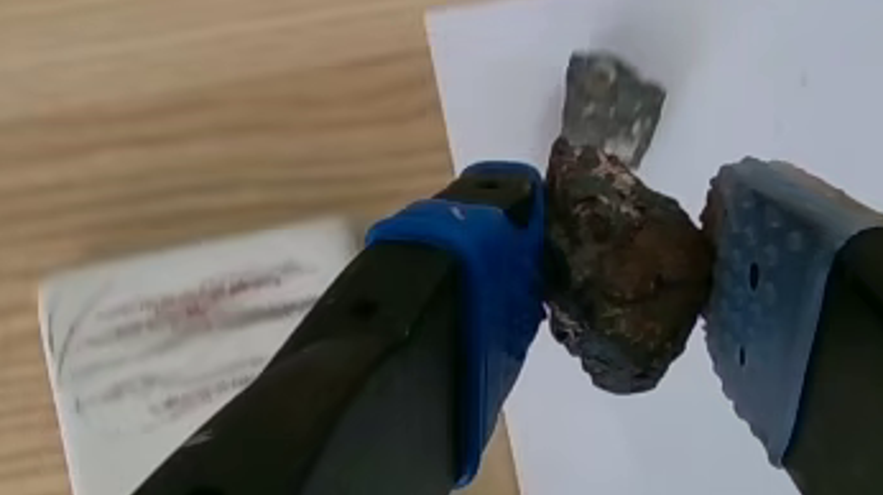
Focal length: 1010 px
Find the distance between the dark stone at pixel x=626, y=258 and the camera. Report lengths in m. 0.13 m
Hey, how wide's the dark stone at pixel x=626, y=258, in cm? 2 cm
